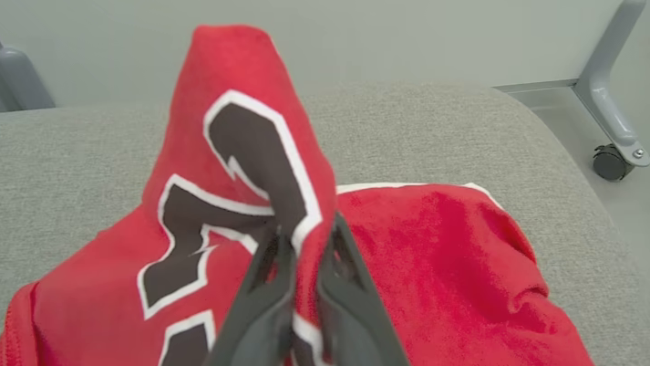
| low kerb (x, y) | Not in the image |
